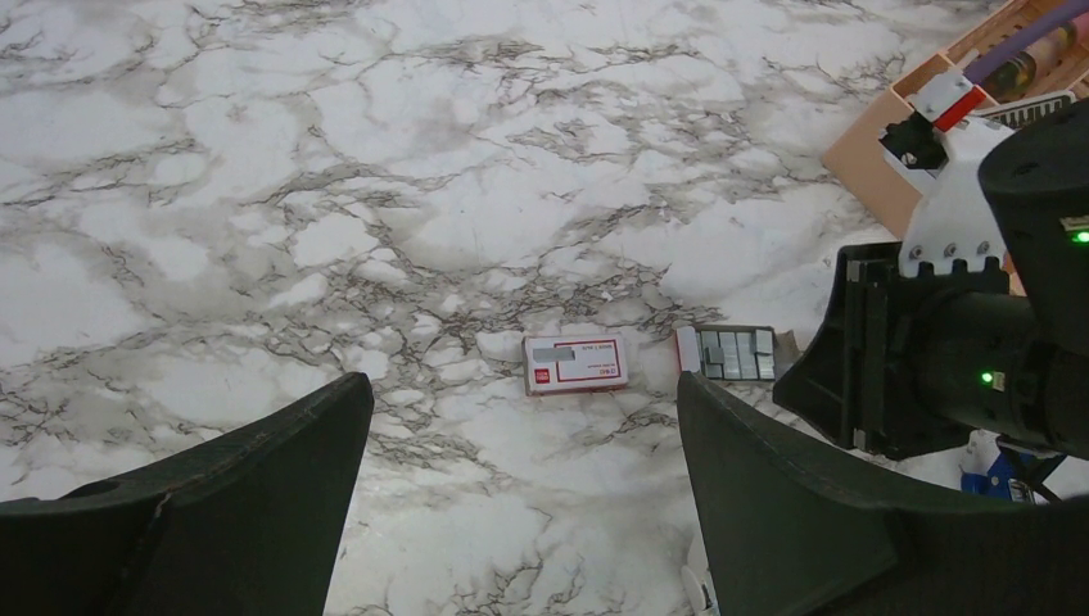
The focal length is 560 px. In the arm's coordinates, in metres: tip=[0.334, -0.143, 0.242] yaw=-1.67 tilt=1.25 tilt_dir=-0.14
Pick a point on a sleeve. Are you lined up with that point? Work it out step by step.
Sleeve: at (574, 362)
Where the gripper would land if lowered vertically: (490, 473)
Gap right in the image ≈ 0.053 m
Gap up in the image ≈ 0.071 m
Image right, in the arm's axes = (cos(yaw), sin(yaw)) = (cos(-1.67), sin(-1.67)) = (-0.099, -0.995)
Image up, in the arm's axes = (-sin(yaw), cos(yaw)) = (0.995, -0.099)
Move = gap right * image right + gap up * image up = 0.053 * (-0.099, -0.995) + 0.071 * (0.995, -0.099) = (0.065, -0.060) m
Goal = tip + move = (0.334, -0.143) + (0.065, -0.060) = (0.399, -0.203) m
Length of the move = sqrt(0.065^2 + (-0.060)^2) = 0.088 m
Lined up (within 0.02 m)? 0.088 >= 0.02, so no
